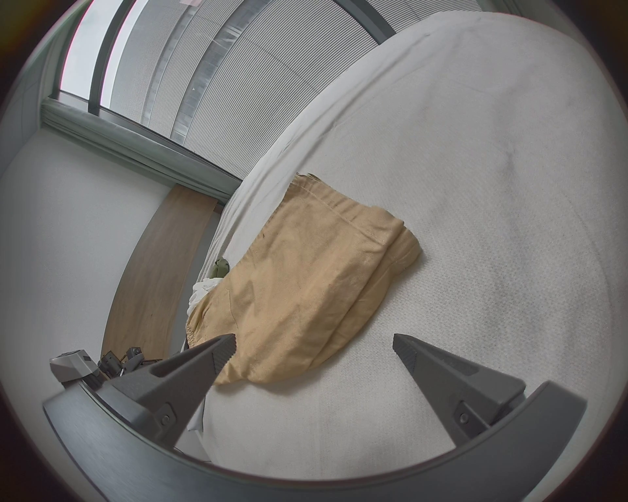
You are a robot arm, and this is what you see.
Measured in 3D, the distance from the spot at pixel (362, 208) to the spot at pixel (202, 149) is 1.41 metres.
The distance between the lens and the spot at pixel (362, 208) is 0.16 metres.
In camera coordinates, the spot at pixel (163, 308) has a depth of 0.74 metres.
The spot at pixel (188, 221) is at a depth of 1.05 metres.
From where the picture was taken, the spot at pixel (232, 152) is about 1.06 metres away.
